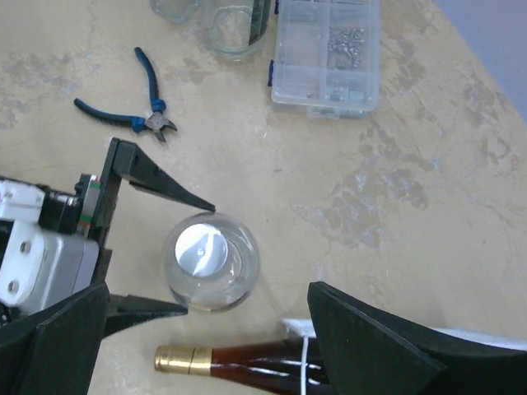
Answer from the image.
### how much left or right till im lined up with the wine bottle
It comes to 53 mm to the right.

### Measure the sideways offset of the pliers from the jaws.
Best guess: 73 mm to the left.

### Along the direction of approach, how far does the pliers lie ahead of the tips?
The pliers is 347 mm ahead.

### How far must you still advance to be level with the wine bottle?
Estimated 75 mm.

